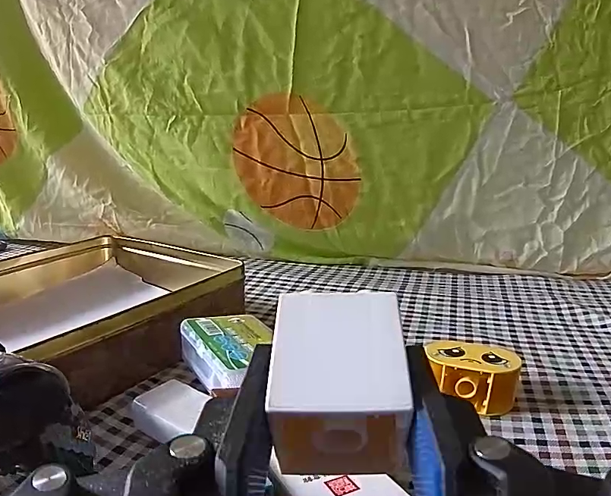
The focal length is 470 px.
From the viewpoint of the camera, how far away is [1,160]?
607 millimetres

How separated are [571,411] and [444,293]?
0.777 ft

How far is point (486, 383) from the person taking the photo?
253 mm

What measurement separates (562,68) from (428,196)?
22.5 centimetres

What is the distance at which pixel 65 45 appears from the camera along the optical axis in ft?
1.802

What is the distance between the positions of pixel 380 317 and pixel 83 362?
206 millimetres

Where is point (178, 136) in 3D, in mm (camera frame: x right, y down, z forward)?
(-158, -136, 552)

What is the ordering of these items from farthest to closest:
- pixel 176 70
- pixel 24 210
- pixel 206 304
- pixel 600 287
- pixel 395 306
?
1. pixel 24 210
2. pixel 176 70
3. pixel 600 287
4. pixel 206 304
5. pixel 395 306

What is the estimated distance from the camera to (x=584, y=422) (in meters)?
0.232

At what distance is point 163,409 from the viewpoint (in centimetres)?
22.5

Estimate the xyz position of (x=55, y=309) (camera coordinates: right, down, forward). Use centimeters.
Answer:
(-22.8, 5.6, 38.0)

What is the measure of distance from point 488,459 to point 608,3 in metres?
0.586

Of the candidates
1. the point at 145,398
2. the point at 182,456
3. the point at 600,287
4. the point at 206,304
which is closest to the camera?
the point at 182,456

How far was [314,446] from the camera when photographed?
0.097m

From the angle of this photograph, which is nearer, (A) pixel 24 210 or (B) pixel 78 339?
(B) pixel 78 339

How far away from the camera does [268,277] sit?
0.521 m

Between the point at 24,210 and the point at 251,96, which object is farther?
the point at 24,210

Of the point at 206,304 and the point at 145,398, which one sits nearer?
the point at 145,398

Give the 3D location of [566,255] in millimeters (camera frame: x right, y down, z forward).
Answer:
(310, 10, 495)

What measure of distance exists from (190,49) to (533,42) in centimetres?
40.8

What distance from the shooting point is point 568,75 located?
45.2 cm

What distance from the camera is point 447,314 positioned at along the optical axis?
42.0 centimetres
